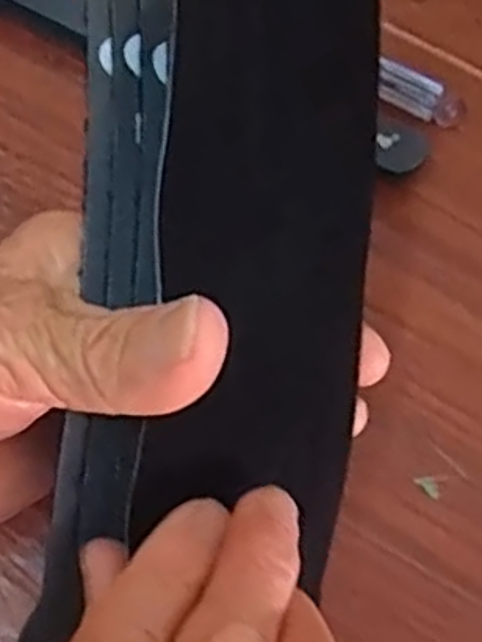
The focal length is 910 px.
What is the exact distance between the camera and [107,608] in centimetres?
18.3

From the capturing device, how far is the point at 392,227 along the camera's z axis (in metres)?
0.33

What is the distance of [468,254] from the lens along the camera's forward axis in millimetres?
334

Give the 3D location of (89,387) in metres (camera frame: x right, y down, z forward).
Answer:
(-0.031, 0.014, 0.182)

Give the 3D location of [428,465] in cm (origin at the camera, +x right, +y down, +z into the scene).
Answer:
(6.1, 4.8, 30.4)

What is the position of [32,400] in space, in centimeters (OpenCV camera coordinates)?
(-4.5, 1.7, 19.3)

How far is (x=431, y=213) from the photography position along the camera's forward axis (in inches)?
13.31

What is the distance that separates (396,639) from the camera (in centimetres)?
28.0

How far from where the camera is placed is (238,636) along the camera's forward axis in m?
0.17

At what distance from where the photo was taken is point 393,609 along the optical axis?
283 millimetres

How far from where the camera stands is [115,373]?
0.587ft

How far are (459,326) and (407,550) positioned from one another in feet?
0.27

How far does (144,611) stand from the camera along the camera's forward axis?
7.11 inches
